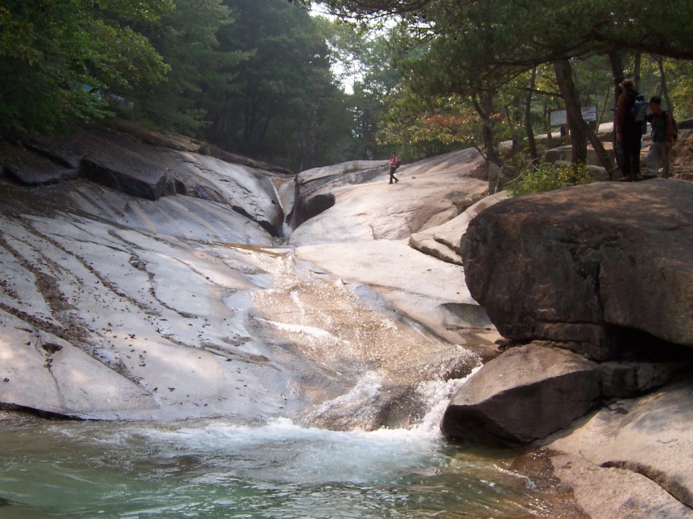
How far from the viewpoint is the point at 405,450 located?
6775 millimetres

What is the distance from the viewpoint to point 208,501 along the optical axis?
4857 mm

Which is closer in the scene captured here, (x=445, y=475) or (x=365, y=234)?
(x=445, y=475)

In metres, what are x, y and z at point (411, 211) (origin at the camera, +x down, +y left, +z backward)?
(-1.49, -2.02, -20.40)

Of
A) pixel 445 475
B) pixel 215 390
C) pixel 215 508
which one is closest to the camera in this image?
pixel 215 508

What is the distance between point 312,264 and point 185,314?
502 cm

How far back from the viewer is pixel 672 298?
6422 mm

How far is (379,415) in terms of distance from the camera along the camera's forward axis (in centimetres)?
782

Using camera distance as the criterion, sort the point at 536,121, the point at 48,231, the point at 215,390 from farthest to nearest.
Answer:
1. the point at 536,121
2. the point at 48,231
3. the point at 215,390

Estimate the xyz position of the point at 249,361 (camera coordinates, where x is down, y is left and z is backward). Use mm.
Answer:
(1371, 1306, -8727)

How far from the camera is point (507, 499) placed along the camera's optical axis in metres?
5.31

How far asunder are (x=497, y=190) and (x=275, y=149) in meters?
28.3

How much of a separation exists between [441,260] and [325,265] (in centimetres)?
259

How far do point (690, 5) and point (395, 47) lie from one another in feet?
16.0

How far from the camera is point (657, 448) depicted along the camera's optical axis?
526 centimetres

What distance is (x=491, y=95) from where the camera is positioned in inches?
737

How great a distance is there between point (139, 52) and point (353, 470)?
15.9 meters

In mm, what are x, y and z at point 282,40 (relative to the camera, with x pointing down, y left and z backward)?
(-12960, 3807, -38893)

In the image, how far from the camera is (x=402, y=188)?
2350 cm

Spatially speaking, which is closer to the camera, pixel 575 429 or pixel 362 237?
pixel 575 429

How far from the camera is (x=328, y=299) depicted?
11.9 meters

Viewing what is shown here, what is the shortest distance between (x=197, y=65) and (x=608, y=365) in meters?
26.0

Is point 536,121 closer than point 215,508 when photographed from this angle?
No
